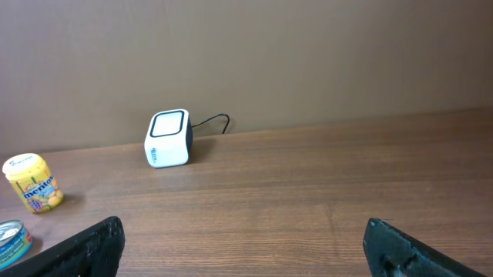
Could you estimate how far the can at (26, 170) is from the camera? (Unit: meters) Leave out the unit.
0.419

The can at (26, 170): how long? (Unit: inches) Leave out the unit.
4.4

